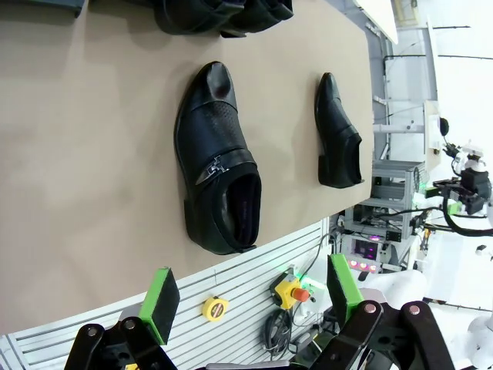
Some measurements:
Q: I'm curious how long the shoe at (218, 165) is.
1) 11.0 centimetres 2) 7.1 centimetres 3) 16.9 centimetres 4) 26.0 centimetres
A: 4
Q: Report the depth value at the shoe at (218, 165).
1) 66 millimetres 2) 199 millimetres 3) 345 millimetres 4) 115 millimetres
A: 3
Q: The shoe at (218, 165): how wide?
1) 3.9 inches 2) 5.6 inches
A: 1
